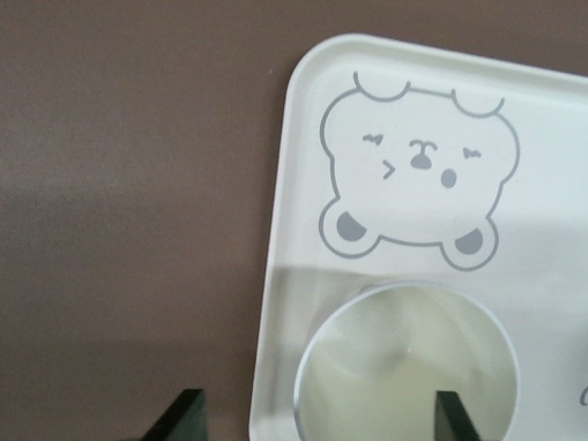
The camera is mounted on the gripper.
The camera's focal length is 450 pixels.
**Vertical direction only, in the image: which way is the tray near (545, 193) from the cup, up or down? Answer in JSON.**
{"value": "up"}

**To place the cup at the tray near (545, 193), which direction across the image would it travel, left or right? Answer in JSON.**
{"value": "right"}

